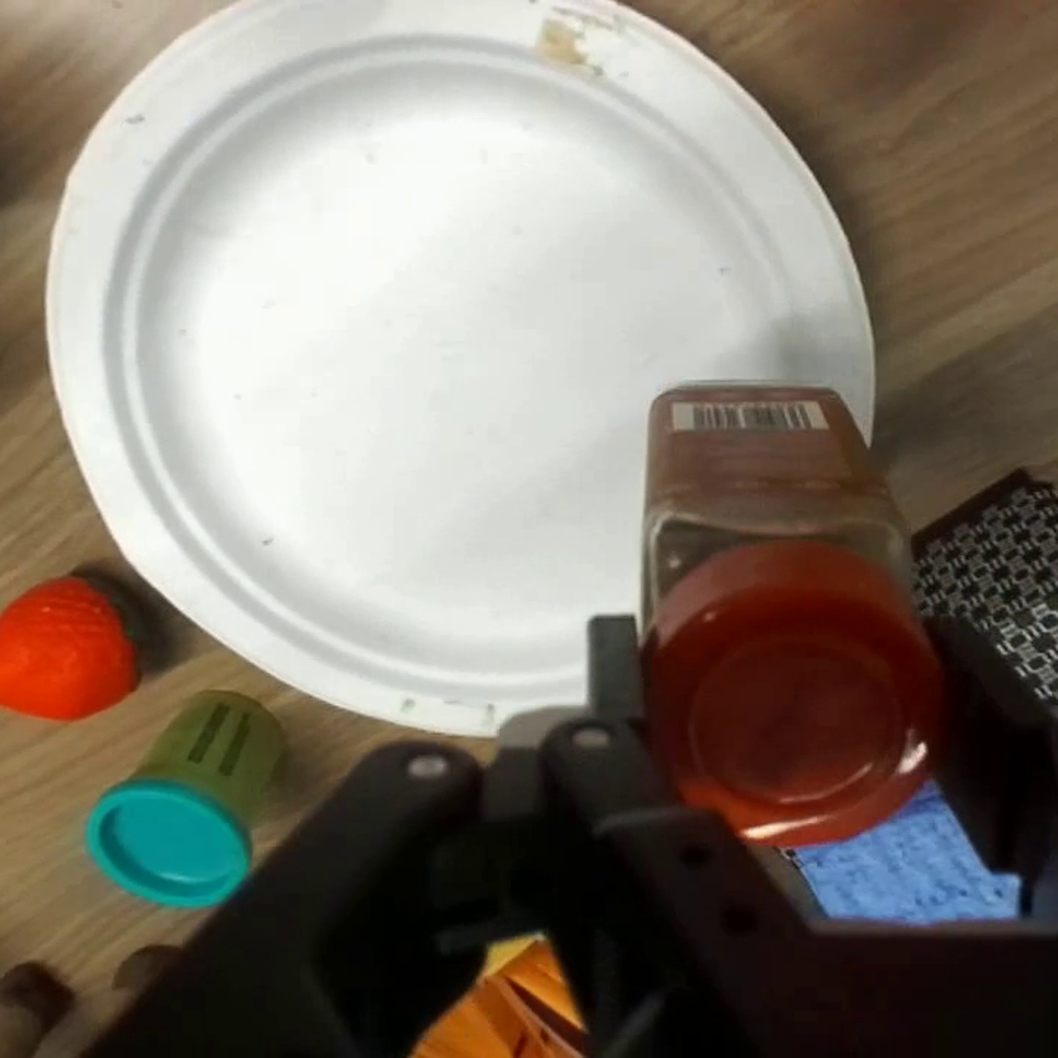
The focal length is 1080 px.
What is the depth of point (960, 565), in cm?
28.3
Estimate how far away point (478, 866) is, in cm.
11.5
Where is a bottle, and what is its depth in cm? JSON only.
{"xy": [788, 656], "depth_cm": 14.7}
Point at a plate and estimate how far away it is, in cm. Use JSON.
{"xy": [447, 222], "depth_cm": 27.9}
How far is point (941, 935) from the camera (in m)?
0.10
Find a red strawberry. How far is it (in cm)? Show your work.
Pixel: (56, 666)
Edge pixels: (34, 715), (100, 587)
Size in the image = sqrt((100 - 34)^2 + (715 - 587)^2) = 144 px
Physical size: about 4.2 cm
Depth = focal length * physical size / size in the image = 1080 * 4.2 / 144 = 31.5 cm
